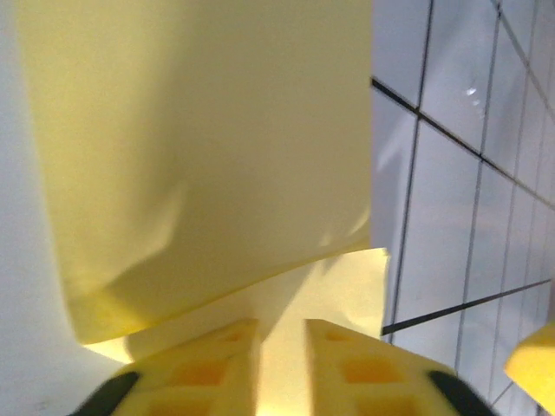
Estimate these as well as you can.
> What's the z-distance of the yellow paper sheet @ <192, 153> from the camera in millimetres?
Somewhere near 80 mm.
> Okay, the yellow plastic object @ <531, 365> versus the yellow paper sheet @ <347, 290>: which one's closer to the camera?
The yellow paper sheet sits closer.
